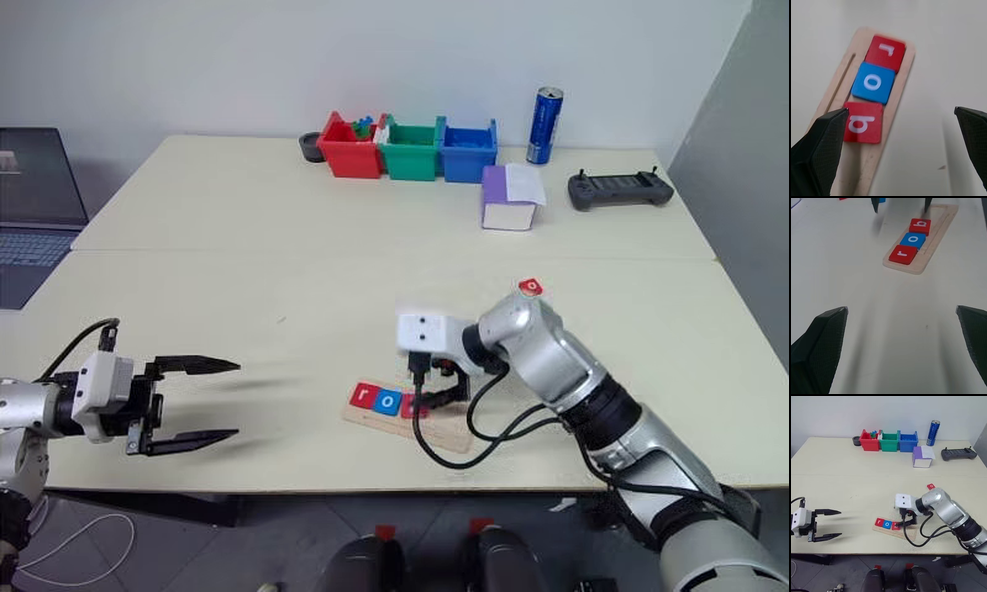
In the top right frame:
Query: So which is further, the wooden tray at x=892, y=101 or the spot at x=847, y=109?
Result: My answer is the wooden tray at x=892, y=101.
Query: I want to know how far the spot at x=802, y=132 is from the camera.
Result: I'd estimate 0.124 m.
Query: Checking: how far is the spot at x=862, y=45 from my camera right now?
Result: 0.153 m, roughly.
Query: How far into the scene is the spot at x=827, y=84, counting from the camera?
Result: The spot at x=827, y=84 sits about 0.138 m away.
